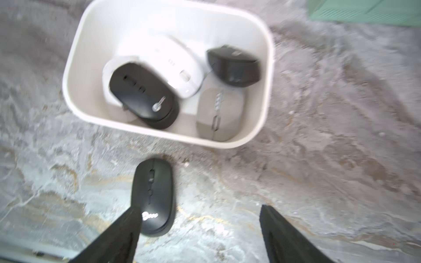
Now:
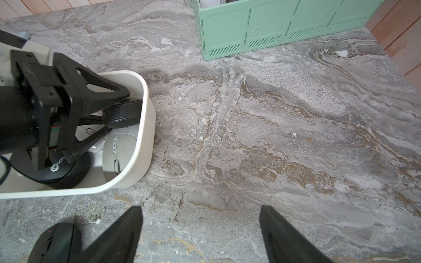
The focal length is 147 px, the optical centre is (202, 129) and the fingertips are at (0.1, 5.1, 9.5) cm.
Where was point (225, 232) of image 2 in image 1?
[300, 199]
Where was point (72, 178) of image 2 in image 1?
[167, 120]
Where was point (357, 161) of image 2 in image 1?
out of view
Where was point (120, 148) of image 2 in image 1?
[223, 106]
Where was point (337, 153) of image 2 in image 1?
[413, 161]
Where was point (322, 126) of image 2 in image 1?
[410, 133]
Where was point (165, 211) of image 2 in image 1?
[249, 170]
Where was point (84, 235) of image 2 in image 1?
[174, 172]
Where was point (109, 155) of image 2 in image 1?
[209, 109]
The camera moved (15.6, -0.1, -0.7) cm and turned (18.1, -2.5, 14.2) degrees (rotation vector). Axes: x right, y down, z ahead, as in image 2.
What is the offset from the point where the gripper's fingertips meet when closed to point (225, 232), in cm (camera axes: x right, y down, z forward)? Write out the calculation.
In image 1: (300, 199)
Lens distortion: small
Corrected for the turn = (300, 199) rotated by (-18.1, 2.5, -14.2) degrees = (356, 235)
Parallax in x = 356 - 225 = 131 px
Pixels from centre = 356 - 202 = 154 px
Depth = (focal length * move right - pixels from centre * move ahead) / parallax = (147 * 15.6 - 154 * (-0.7)) / 131 = (2293.2 - (-107.8)) / 131 = 2401 / 131 = 18.3 cm
Right of the camera ~ 2.9 cm
Down from the camera ~ 11.9 cm
Offset = (right, down, depth) - fingertips = (2.9, 11.9, 18.3) - (0.1, 5.1, 9.5) = (2.8, 6.8, 8.8) cm
Would the fingertips close on that exact spot? no
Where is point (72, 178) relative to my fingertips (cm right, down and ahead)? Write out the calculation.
In image 1: (167, 120)
Lens distortion: small
Corrected for the turn = (167, 120) rotated by (-18.1, 2.5, -14.2) degrees = (177, 175)
Parallax in x = 177 - 72 = 105 px
Pixels from centre = 177 - 202 = -25 px
Depth = (focal length * move right - pixels from centre * move ahead) / parallax = (147 * 15.6 - (-25) * (-0.7)) / 105 = (2293.2 - 17.5) / 105 = 2275.7 / 105 = 21.7 cm
Right of the camera ~ -19.1 cm
Down from the camera ~ 6.7 cm
Offset = (right, down, depth) - fingertips = (-19.1, 6.7, 21.7) - (0.1, 5.1, 9.5) = (-19.2, 1.6, 12.2) cm
Would the fingertips close on that exact spot? no
